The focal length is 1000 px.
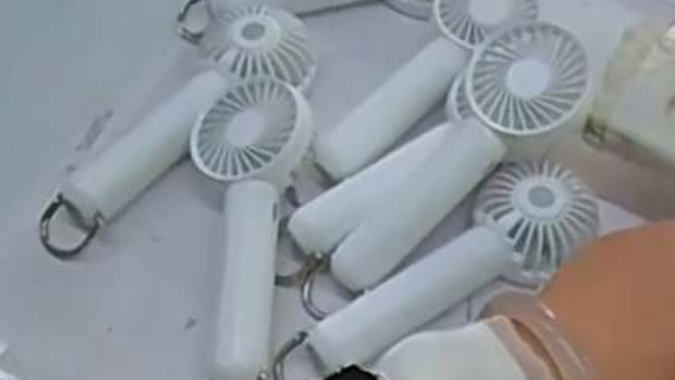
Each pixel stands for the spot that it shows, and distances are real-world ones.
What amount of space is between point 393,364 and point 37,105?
283 millimetres

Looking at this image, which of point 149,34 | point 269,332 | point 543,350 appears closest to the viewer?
point 543,350

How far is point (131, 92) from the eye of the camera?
53.2 cm

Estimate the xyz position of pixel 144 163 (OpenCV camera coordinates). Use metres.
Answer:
(-0.092, -0.012, 0.493)

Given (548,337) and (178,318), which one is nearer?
(548,337)

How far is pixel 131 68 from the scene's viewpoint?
21.31 inches

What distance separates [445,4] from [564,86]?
0.104m

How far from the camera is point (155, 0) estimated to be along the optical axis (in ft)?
1.858

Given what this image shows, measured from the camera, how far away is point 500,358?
316 mm

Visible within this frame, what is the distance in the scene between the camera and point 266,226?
456 millimetres

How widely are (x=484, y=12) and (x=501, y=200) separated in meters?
0.114

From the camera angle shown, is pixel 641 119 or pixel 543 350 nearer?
pixel 543 350

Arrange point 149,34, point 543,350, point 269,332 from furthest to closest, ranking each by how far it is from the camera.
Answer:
point 149,34
point 269,332
point 543,350

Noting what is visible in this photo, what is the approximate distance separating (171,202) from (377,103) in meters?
0.111

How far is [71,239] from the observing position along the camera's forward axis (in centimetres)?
47.5

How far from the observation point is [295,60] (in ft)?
1.683

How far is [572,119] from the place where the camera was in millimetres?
439

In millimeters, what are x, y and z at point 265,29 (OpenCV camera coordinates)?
(-36, -80, 512)

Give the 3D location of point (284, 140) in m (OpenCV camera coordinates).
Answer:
(-0.024, -0.022, 0.464)

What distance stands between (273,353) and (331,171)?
0.312 feet

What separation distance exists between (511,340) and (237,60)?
23.8 cm

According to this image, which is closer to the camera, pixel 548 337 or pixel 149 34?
pixel 548 337

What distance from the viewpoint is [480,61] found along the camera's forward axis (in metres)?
0.459
